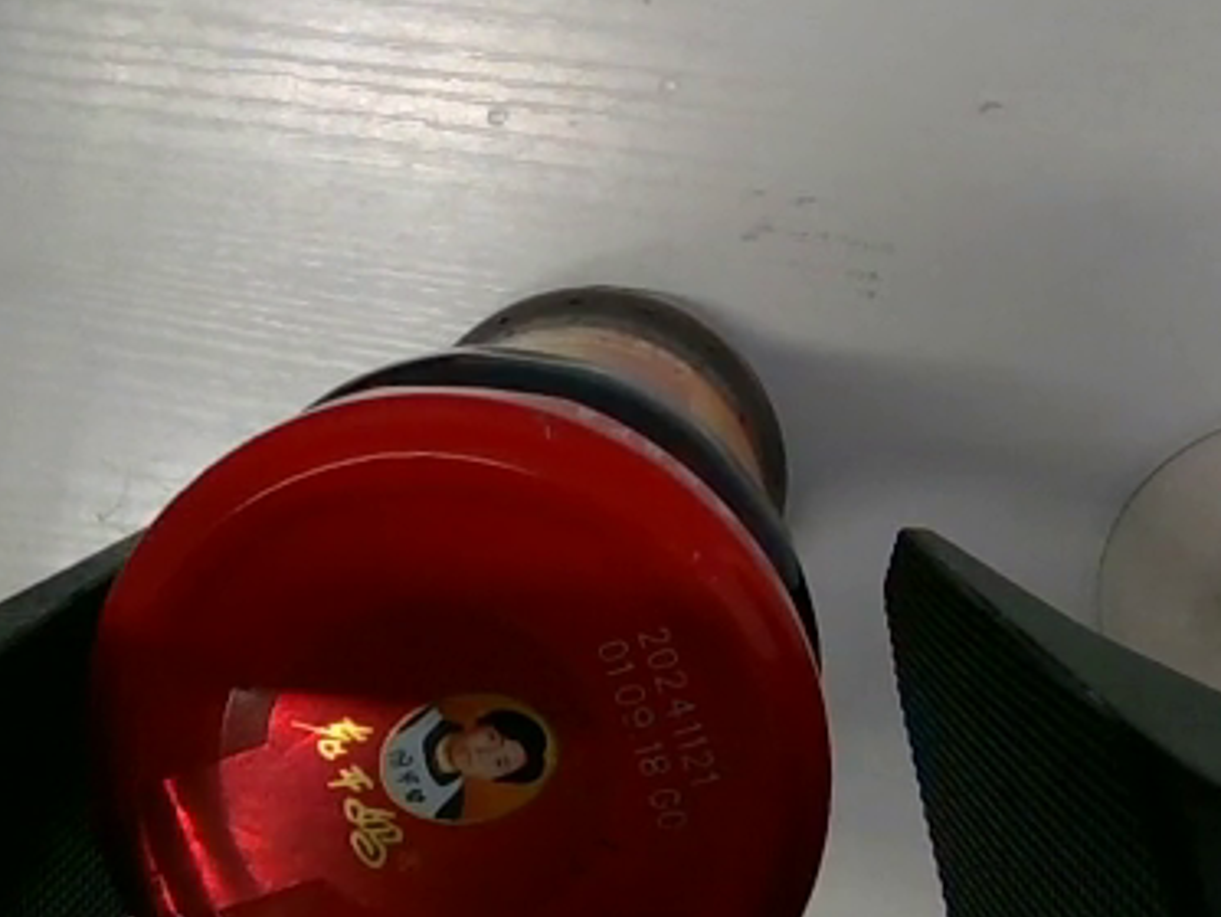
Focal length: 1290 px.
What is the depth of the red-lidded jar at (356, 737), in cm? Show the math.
Real span ~ 6.0 cm
Opposite edges: (108, 781), (814, 658)
Span in the image = sqrt((814 - 108)**2 + (781 - 658)**2) = 717 px
Distance = focal length * real span / span in the image = 1290 * 6.0 / 717 = 10.8 cm
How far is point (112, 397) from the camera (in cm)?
24.7
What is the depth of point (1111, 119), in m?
0.218
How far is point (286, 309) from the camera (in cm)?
24.0
